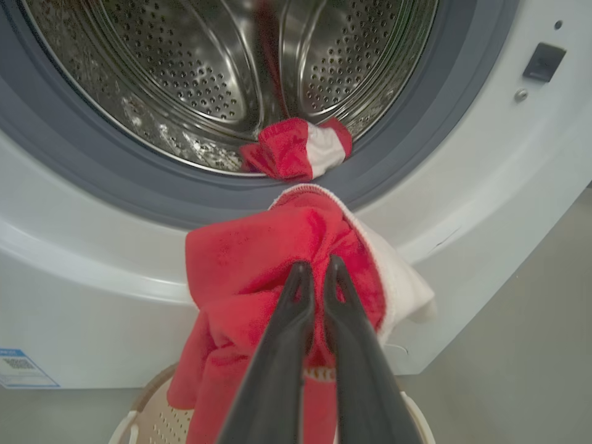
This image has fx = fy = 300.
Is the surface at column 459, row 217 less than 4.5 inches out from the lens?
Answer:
No
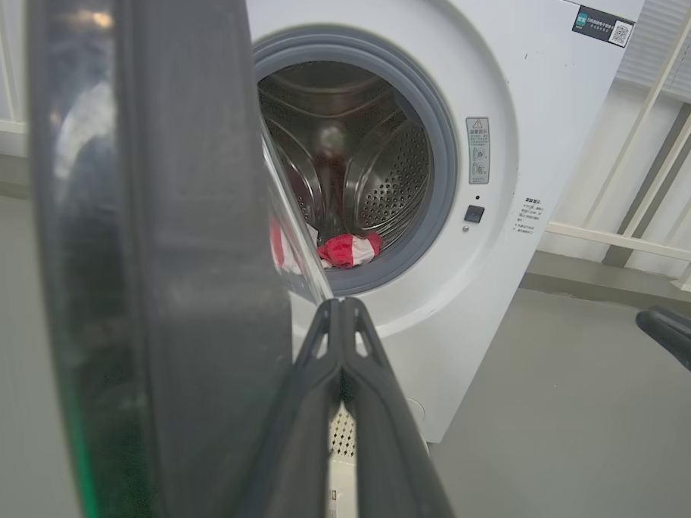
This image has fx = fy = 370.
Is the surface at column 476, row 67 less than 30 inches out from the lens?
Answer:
Yes
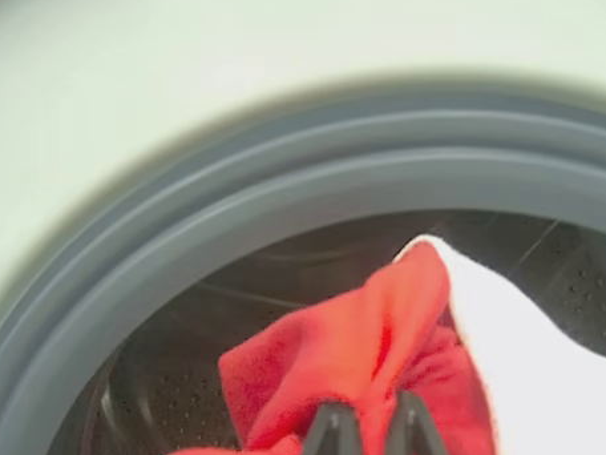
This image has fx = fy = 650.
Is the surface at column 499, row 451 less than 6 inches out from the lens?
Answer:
Yes
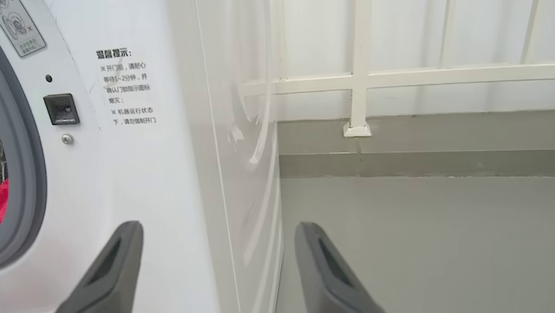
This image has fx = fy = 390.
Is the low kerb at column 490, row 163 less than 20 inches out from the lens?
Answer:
No
